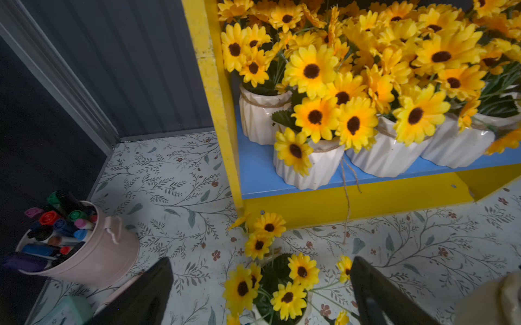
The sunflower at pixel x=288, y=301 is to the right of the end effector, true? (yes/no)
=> Yes.
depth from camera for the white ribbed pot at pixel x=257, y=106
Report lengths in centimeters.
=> 25.4
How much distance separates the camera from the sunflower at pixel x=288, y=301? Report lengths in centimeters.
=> 19.5
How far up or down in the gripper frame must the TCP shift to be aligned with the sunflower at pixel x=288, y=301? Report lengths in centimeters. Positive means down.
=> 12.5
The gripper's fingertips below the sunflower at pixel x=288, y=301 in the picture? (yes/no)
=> No.
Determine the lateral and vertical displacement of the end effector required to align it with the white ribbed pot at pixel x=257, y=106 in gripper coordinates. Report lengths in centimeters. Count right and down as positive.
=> -0.3, -3.8
